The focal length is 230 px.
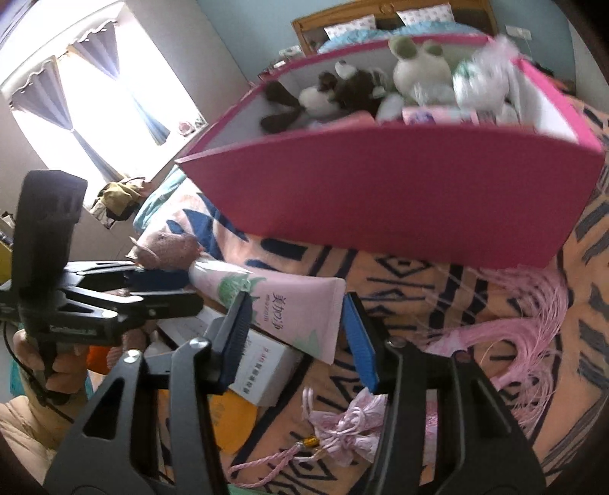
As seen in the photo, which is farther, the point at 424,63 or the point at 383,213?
the point at 424,63

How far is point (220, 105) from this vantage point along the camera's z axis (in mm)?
2157

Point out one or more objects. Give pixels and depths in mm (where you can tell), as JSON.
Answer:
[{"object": "stuffed toys", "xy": [419, 69], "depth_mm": 163}, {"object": "pink tassel", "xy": [507, 331]}, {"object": "small white carton", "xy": [267, 362], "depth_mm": 133}, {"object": "pink tube", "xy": [274, 305], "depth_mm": 128}, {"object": "pink box", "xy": [381, 190], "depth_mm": 113}]

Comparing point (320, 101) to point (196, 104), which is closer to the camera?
point (320, 101)

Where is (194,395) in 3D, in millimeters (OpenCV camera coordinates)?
(-28, 43, 50)

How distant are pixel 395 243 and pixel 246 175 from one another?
11.0 cm

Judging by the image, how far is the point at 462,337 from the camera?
9.8 cm

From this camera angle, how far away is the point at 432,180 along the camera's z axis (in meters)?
0.090

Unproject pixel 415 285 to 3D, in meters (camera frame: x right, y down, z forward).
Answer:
(0.081, 0.031, 0.140)

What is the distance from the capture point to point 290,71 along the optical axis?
28.3 centimetres

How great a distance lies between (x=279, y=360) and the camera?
132mm

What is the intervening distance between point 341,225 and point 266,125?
7.00 inches

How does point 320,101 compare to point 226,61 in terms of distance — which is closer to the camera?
point 320,101

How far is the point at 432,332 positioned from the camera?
11.7 centimetres

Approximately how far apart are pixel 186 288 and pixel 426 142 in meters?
0.211

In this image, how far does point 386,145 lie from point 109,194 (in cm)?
216.4

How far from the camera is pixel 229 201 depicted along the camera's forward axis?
0.202m

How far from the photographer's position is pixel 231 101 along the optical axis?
2234 millimetres
